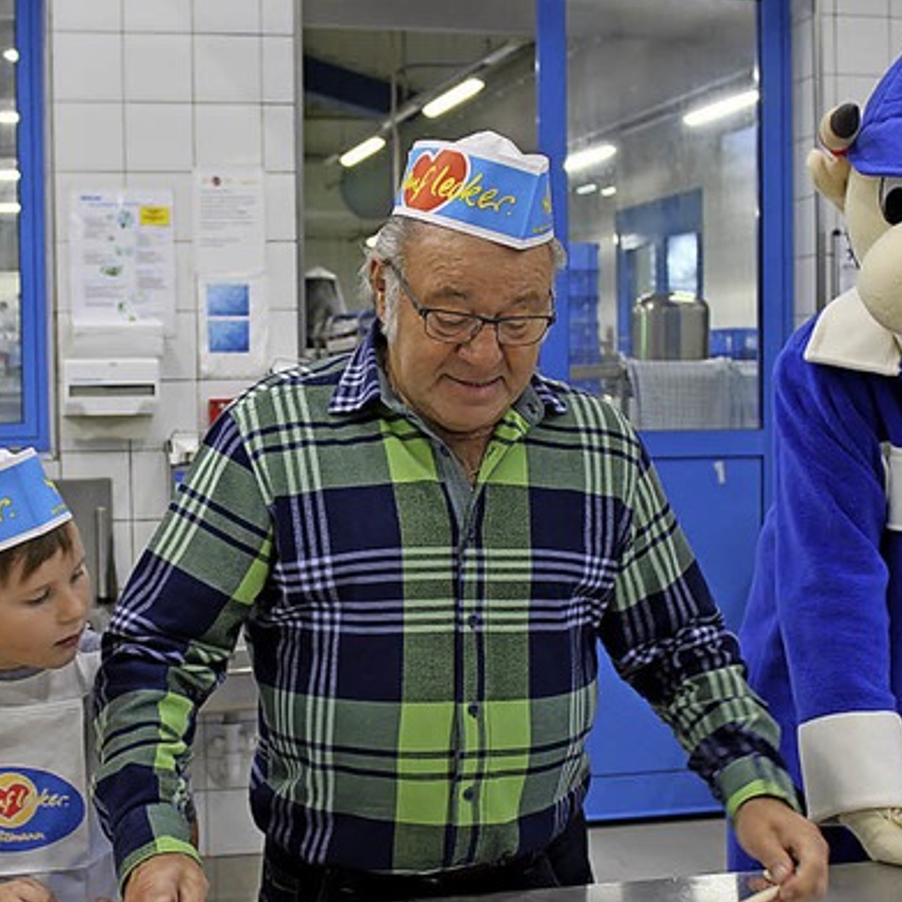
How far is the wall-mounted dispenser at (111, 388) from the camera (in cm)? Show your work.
Opposite edges: (62, 388), (159, 388)
Physical span ≈ 22.0 cm
Apparent span = 159 - 62 = 97 px
Focal length ≈ 1580 px
Distance from the camera = focal length × physical span / apparent span = 1580 × 22.0 / 97 = 358.4 cm
